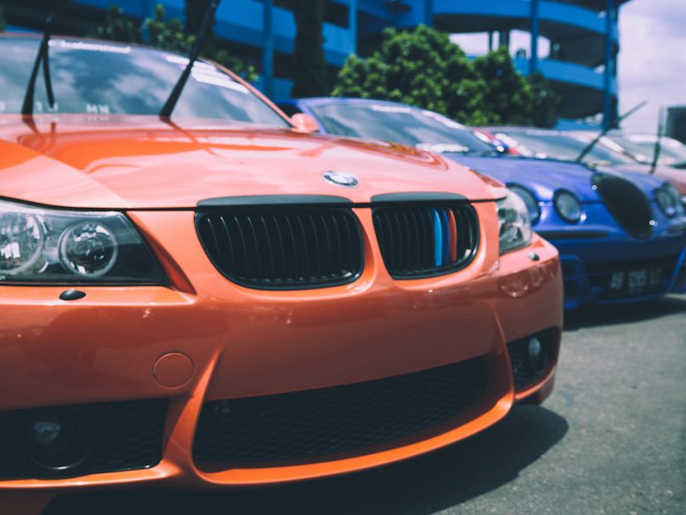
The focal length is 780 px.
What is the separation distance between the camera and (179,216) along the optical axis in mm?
1790

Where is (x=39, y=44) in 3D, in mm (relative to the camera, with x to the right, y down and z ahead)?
(-1302, -913, 3294)

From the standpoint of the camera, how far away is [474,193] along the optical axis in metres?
2.41

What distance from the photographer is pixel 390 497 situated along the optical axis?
2.18 meters

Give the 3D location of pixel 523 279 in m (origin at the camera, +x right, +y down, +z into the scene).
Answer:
(0.53, 0.07, 2.34)

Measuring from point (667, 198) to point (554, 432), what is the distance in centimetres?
300

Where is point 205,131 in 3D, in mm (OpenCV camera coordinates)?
(-458, -419, 2586)

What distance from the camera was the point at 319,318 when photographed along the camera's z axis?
1822 mm

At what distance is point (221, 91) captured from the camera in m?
3.46

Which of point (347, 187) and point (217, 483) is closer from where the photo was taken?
point (217, 483)

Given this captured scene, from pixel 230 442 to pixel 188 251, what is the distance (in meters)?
0.46

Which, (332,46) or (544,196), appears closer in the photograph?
(544,196)

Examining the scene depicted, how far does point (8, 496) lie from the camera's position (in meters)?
1.63

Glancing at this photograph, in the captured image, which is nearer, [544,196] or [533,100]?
[544,196]

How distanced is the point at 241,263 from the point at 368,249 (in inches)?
13.5

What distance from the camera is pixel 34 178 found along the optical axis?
180 centimetres

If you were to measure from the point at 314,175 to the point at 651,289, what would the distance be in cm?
343

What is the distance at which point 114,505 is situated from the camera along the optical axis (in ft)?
6.93

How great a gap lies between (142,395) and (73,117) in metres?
1.39

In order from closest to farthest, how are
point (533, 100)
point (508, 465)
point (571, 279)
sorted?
1. point (508, 465)
2. point (571, 279)
3. point (533, 100)

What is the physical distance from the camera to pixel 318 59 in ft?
109

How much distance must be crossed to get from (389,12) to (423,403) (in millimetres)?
48338

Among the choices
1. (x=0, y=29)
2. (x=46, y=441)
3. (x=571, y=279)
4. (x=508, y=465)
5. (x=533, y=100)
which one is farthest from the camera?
(x=533, y=100)
